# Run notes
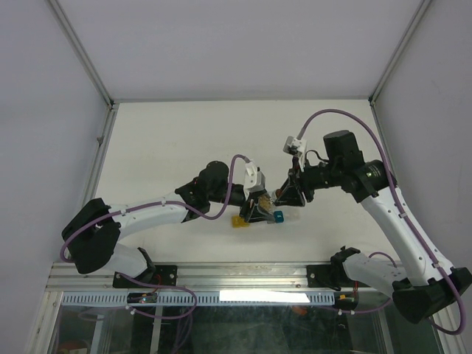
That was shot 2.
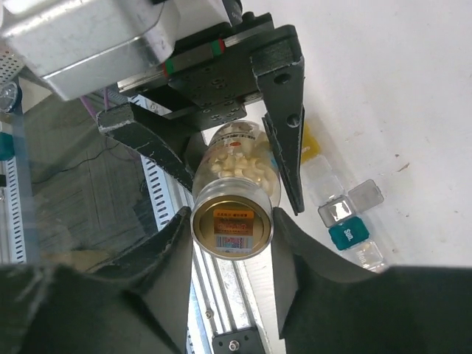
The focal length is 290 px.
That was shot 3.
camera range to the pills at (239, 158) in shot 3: 0.157 m.
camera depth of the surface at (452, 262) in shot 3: 0.308 m.
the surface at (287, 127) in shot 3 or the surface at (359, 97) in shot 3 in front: The surface at (287, 127) in shot 3.
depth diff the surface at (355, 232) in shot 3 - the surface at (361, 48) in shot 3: -0.049 m.
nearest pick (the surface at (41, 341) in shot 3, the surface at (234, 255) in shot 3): The surface at (41, 341) in shot 3.
